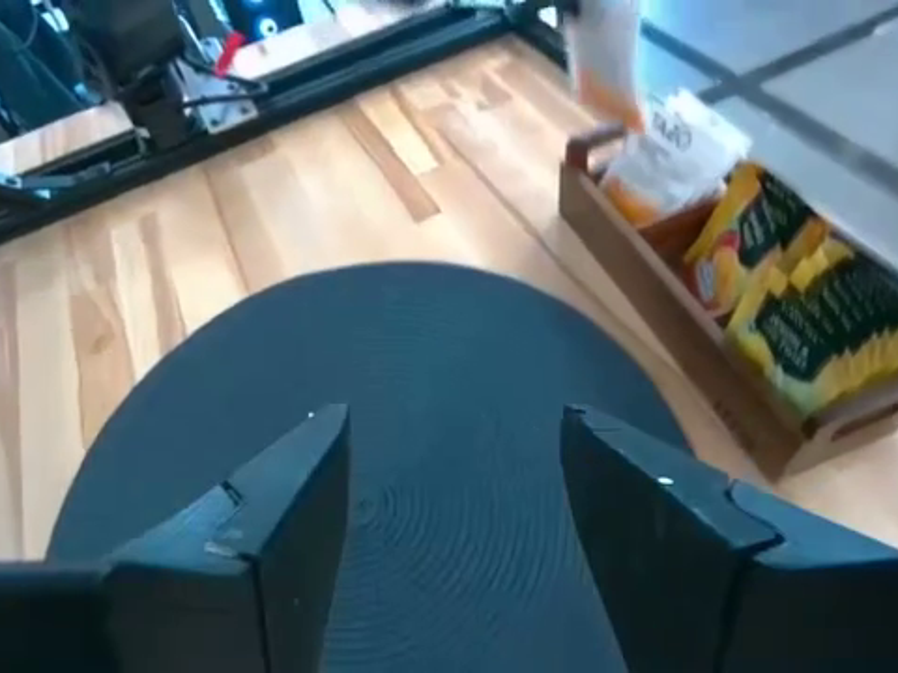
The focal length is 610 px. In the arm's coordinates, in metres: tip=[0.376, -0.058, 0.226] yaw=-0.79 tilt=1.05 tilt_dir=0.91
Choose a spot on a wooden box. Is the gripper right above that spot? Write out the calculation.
Wooden box: pixel (790, 442)
Spot straight below the gripper: below the image
Error right in the image ~ 0.132 m
Error up in the image ~ 0.090 m
Image right, in the arm's axes = (cos(yaw), sin(yaw)) = (cos(-0.79), sin(-0.79)) = (0.704, -0.710)
Image up, in the arm's axes = (-sin(yaw), cos(yaw)) = (0.710, 0.704)
Move = error right * image right + error up * image up = 0.132 * (0.704, -0.710) + 0.090 * (0.710, 0.704) = (0.157, -0.030) m
Goal = tip + move = (0.376, -0.058) + (0.157, -0.030) = (0.533, -0.088) m
Length of the move = sqrt(0.157**2 + (-0.030)**2) = 0.160 m
Lined up (within 0.02 m)? 0.160 >= 0.02, so no
